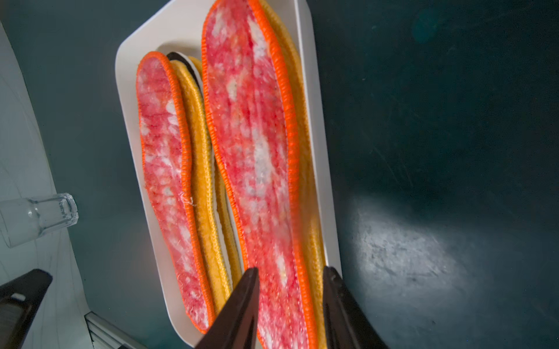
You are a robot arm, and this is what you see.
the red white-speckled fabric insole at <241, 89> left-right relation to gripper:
Left.
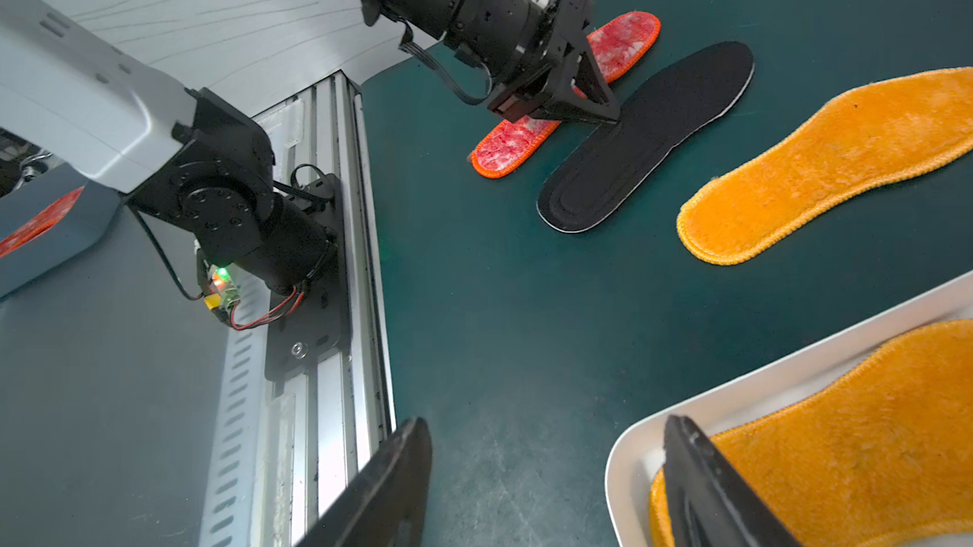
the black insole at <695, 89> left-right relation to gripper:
Right.
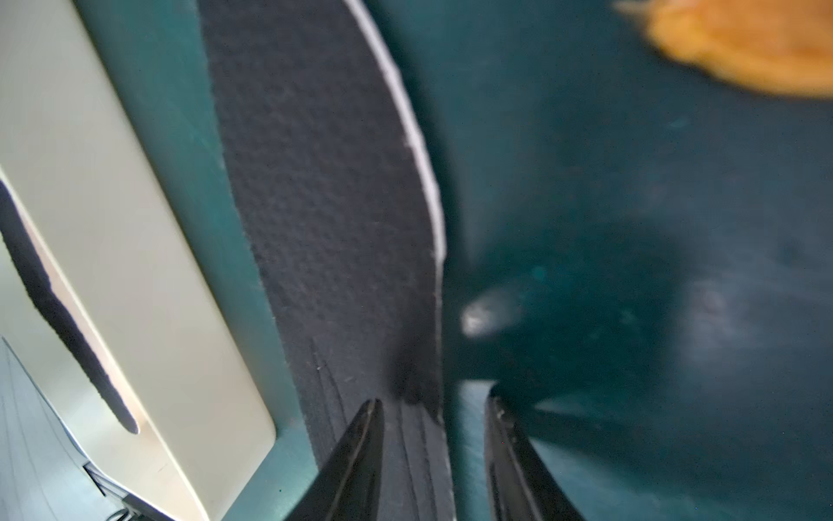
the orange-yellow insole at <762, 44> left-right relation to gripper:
Right.
